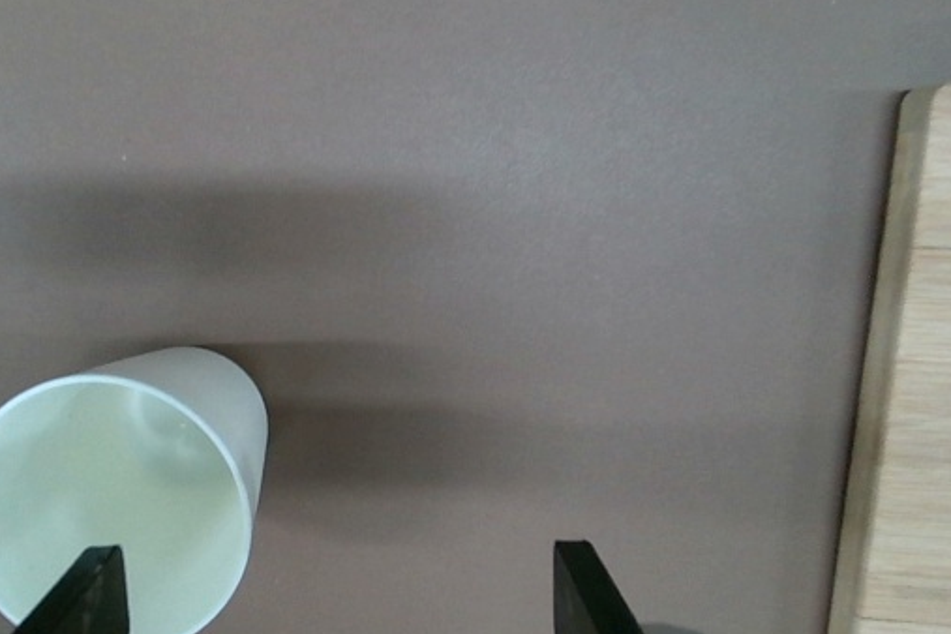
- If the image were rotated 180 degrees, which side would the wooden cutting board at pixel <905, 621> be on, left or right?
- Left.
- Suppose a toy car drives from the wooden cutting board at pixel <905, 621> straight to the photo's left side. Does it have to cross the middle of the photo?
- Yes.
